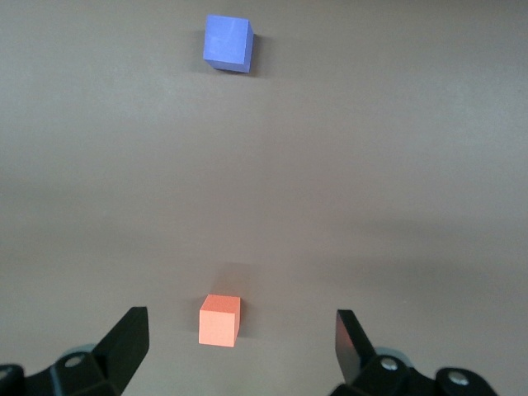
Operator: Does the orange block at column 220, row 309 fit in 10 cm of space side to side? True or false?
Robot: true
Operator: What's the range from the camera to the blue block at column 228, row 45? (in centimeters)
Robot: 44.7 cm
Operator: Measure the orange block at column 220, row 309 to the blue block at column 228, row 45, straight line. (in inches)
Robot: 16.4 in
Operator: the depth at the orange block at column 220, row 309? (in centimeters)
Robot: 54.2 cm
